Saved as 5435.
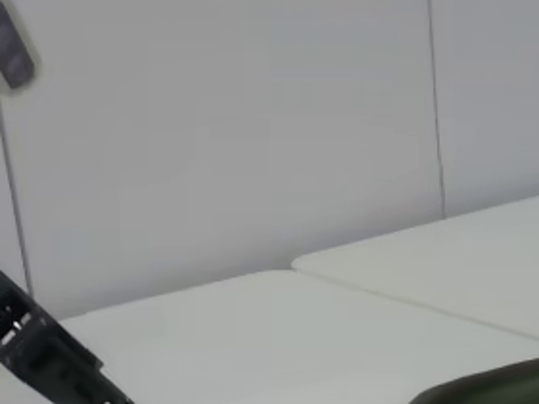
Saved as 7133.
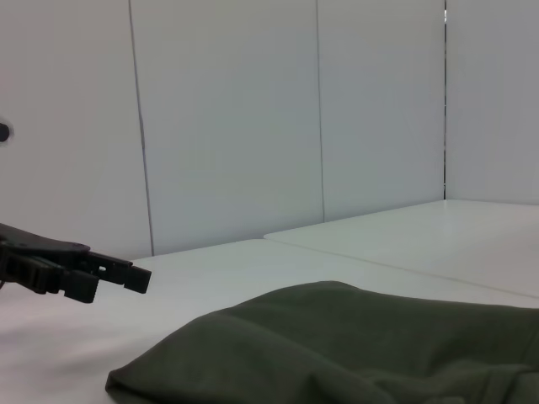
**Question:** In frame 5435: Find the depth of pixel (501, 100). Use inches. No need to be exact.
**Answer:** 42 inches.

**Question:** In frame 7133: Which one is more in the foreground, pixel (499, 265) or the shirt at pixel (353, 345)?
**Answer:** The shirt at pixel (353, 345).

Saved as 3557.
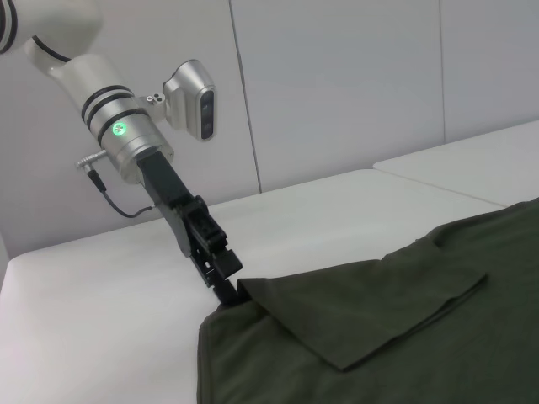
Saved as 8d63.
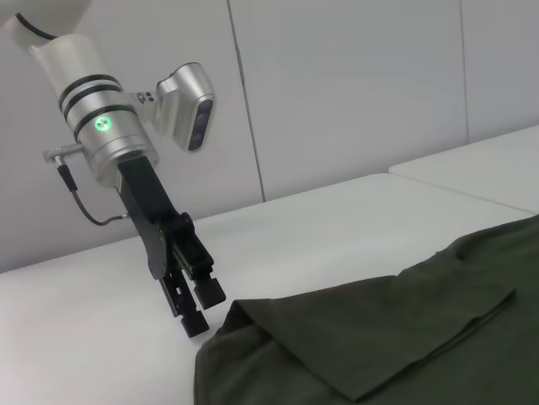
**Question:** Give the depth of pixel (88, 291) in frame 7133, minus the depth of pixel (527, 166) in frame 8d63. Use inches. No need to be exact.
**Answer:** -15 inches.

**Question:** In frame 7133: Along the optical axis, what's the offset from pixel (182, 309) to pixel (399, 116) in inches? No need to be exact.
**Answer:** 25 inches.

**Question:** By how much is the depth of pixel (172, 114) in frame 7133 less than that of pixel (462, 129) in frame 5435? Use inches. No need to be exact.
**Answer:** 7 inches.

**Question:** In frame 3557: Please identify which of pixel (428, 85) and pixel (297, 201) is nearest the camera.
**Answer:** Pixel (297, 201).

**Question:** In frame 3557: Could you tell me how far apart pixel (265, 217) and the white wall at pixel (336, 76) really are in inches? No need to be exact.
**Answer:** 12 inches.

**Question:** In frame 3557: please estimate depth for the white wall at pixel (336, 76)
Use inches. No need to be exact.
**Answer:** 35 inches.

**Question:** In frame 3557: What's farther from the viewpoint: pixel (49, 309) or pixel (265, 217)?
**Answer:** Pixel (265, 217).

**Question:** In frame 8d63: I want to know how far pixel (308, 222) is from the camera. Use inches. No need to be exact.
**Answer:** 29 inches.

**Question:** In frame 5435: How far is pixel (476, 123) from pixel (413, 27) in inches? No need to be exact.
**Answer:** 4 inches.

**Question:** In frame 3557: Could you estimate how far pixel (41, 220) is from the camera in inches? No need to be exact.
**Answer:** 30 inches.

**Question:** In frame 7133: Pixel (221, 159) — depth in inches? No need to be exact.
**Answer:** 37 inches.

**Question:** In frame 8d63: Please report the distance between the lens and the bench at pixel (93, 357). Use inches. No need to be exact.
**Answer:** 19 inches.

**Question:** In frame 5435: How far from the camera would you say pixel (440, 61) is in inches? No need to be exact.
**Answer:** 40 inches.

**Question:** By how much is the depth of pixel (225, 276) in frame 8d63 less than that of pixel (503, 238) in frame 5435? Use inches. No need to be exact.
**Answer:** 13 inches.

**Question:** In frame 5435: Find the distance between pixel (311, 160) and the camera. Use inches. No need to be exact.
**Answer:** 38 inches.

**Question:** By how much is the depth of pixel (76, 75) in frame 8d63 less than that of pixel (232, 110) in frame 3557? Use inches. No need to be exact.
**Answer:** 13 inches.

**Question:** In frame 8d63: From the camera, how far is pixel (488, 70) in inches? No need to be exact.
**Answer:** 39 inches.

